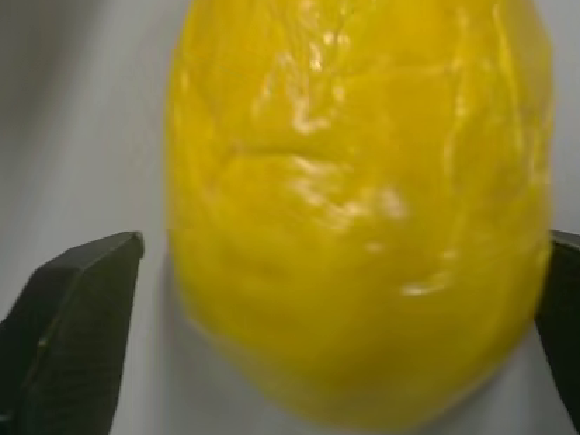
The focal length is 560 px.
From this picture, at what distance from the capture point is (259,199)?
65 millimetres

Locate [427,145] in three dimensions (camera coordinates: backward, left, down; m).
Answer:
(-0.063, -0.015, -0.008)

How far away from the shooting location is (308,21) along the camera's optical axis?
0.213ft

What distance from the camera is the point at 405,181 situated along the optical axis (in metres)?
0.06

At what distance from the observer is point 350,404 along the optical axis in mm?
73

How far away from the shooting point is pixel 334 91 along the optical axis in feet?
0.21

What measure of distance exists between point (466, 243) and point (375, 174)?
1.4 centimetres

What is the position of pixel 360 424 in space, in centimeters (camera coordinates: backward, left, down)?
(-8.1, -1.0, 3.0)

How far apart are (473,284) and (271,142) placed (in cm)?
3.0

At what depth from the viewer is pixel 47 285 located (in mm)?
68

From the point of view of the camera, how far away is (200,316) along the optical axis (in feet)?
0.25

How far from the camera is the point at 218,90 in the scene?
6.9 cm

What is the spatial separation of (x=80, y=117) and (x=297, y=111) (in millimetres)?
86

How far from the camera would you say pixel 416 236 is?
0.06 metres

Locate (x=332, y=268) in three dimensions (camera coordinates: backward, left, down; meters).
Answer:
(-0.063, -0.005, 0.006)

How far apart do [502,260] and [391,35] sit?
0.03 metres

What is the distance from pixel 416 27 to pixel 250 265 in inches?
1.34
